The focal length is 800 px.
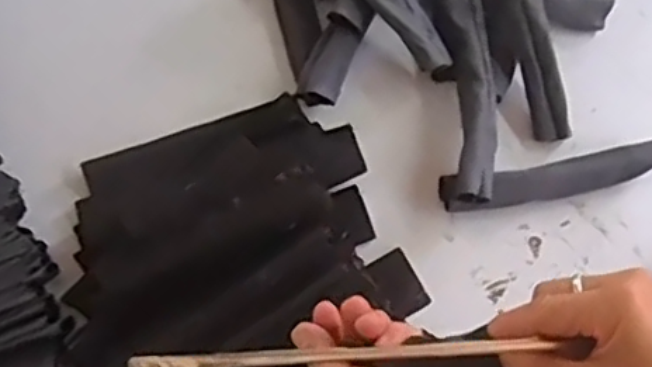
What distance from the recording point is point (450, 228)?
669 millimetres

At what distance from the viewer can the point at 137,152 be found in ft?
2.249

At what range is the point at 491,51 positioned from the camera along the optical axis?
70.7 centimetres

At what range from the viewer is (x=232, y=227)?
0.632 meters

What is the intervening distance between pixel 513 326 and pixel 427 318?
24.9 centimetres

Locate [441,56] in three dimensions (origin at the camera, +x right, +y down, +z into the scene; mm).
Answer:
(100, -108, 679)

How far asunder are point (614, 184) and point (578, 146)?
0.054m

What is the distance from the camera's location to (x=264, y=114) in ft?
2.216

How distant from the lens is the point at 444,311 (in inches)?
25.43

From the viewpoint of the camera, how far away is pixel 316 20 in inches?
29.08

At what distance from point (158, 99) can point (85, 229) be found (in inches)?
5.49

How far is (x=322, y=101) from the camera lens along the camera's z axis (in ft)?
2.270

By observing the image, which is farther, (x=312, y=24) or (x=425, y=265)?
(x=312, y=24)

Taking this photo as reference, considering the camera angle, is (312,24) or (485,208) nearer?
(485,208)

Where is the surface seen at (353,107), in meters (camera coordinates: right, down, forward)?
(0.026, -0.067, 0.710)

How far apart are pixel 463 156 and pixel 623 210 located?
146 millimetres

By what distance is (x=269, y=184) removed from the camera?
65.3 cm

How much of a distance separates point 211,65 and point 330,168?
16.8 centimetres

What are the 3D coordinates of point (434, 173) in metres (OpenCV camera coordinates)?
(0.095, -0.008, 0.680)

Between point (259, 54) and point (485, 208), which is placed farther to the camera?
point (259, 54)

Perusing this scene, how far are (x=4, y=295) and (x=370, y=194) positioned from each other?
0.973 ft
